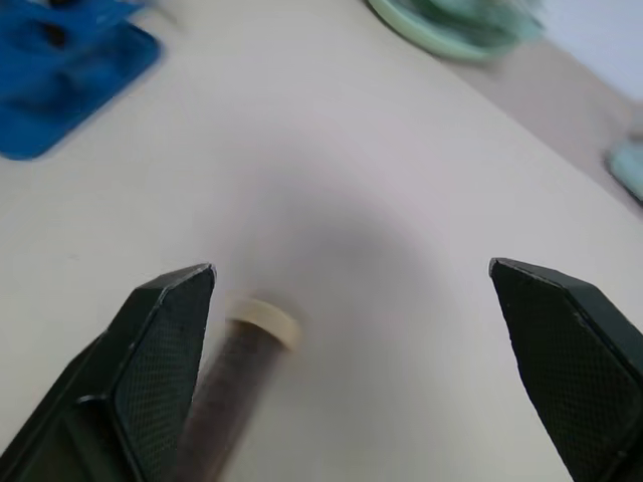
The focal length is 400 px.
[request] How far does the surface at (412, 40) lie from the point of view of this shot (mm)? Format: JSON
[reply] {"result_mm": 384}
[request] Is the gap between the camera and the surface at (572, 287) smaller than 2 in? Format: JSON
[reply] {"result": false}
